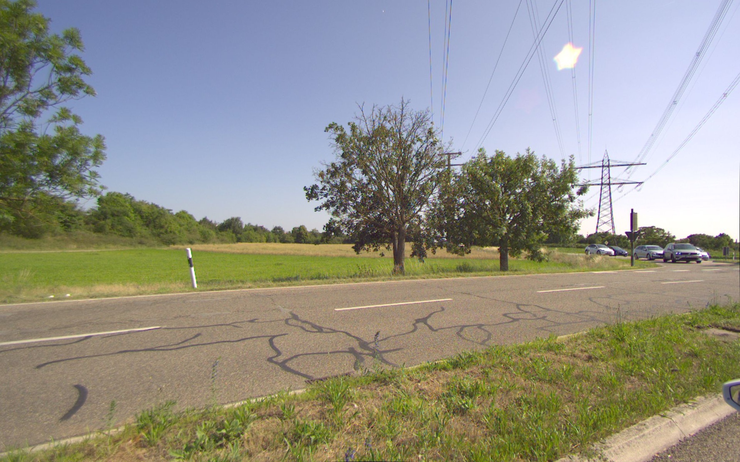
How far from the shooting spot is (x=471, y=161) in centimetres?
1761

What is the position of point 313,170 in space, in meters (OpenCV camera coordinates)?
(-2.41, -2.46, 15.33)

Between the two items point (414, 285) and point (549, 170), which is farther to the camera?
point (549, 170)

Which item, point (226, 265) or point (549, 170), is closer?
point (549, 170)

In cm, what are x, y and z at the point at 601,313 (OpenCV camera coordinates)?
(428, 144, 710)

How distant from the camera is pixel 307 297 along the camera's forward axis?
8353 mm

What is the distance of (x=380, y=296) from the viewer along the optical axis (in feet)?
28.9

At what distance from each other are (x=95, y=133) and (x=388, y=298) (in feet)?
30.7

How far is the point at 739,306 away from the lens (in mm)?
7012

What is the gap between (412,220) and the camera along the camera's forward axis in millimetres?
16313

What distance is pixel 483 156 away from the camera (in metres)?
18.6

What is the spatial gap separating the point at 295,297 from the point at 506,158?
12891mm

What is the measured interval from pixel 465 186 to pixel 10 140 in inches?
628

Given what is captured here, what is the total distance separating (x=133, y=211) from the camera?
74.1m

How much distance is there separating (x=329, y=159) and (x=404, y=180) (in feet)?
10.4

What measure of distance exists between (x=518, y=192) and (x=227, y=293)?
13.2 meters

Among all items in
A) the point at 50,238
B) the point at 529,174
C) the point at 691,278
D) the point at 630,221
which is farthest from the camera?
the point at 50,238

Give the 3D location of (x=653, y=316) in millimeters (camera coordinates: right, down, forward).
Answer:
(4488, 1277, 6076)

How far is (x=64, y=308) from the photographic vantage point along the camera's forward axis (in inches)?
271

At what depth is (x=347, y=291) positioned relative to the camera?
9294mm

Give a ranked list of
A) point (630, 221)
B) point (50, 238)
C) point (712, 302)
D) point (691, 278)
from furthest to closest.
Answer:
point (50, 238) > point (630, 221) > point (691, 278) > point (712, 302)

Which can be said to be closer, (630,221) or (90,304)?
(90,304)

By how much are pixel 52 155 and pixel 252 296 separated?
5.84 metres
